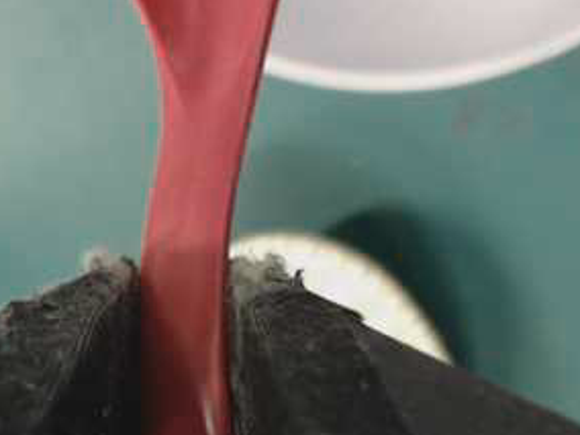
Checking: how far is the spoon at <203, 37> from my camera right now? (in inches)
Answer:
approximately 6.1 in
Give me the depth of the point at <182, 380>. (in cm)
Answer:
approximately 13.9 cm
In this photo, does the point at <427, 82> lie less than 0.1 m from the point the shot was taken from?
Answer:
no
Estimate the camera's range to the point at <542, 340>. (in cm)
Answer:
approximately 31.7 cm
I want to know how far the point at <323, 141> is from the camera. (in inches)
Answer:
approximately 12.8 in
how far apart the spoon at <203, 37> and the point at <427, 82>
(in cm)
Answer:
approximately 9.5 cm
